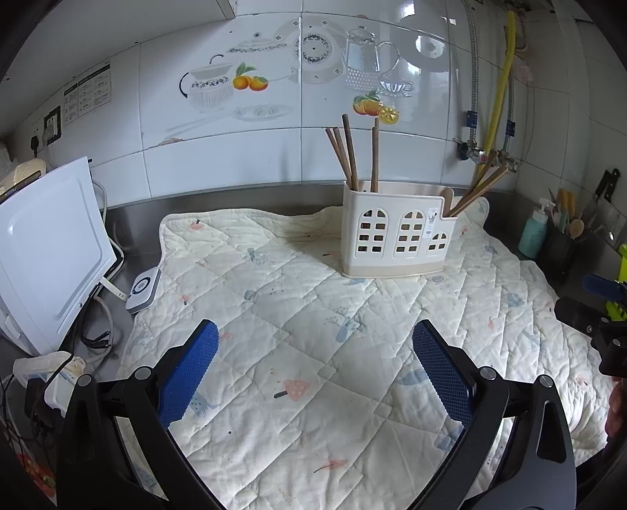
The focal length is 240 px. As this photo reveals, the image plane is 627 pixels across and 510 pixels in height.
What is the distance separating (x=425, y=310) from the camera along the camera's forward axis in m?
0.320

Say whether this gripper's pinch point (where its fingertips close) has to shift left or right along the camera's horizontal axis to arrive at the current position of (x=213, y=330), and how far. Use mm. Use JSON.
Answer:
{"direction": "left", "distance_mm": 46}

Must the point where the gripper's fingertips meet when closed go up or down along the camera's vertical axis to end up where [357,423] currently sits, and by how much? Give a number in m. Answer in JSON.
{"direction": "down", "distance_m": 0.129}

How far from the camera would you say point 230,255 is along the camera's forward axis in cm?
43.7

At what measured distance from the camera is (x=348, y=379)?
0.765 feet

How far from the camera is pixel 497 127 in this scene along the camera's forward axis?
1.385ft

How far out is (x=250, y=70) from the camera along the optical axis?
1.099 ft

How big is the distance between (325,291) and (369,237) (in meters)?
0.104

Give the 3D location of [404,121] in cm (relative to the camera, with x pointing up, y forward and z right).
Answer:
(27.4, 42.6, 18.4)

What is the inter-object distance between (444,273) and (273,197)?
0.351 meters

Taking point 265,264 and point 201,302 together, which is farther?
point 265,264

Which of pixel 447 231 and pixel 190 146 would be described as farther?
pixel 190 146

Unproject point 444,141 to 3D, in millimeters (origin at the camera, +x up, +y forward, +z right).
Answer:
(257, 457, 298)

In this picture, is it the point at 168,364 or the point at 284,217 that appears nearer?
the point at 168,364

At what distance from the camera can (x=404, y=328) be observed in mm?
293

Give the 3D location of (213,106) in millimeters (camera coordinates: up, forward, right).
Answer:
(273, 359, -191)

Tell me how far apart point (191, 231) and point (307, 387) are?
1.213 feet

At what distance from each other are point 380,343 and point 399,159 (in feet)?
1.259

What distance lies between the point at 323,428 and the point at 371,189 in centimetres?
30.9

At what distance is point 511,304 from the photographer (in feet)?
1.013

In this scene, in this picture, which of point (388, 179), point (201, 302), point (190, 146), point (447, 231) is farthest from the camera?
point (388, 179)

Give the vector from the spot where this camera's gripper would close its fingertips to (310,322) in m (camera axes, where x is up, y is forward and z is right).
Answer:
(-0.054, 0.174, -0.007)

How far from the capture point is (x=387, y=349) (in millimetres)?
266

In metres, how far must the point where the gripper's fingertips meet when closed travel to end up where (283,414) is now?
0.143

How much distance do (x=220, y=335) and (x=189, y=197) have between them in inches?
11.52

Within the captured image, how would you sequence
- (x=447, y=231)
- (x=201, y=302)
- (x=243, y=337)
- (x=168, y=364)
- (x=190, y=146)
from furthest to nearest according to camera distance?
(x=190, y=146) → (x=447, y=231) → (x=201, y=302) → (x=243, y=337) → (x=168, y=364)

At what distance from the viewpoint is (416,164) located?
48.2 cm
